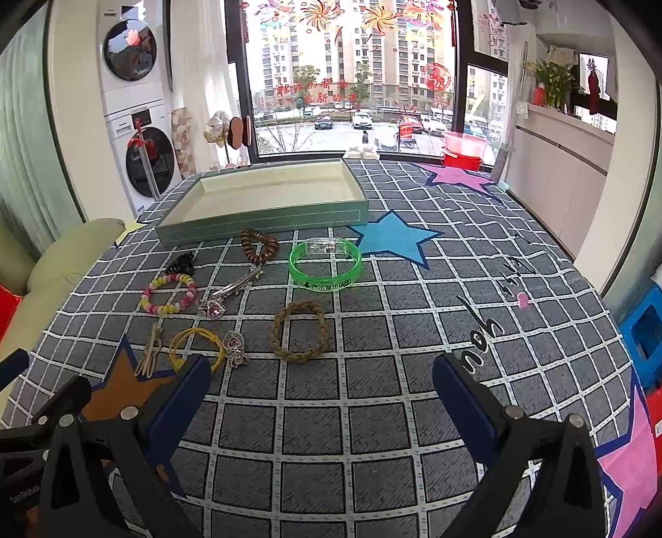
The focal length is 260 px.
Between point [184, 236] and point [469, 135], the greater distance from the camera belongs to point [469, 135].
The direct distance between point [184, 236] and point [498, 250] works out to 416mm.
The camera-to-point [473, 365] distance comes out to 175mm.
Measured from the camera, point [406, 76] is 1620mm away.
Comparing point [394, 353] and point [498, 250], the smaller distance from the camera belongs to point [394, 353].
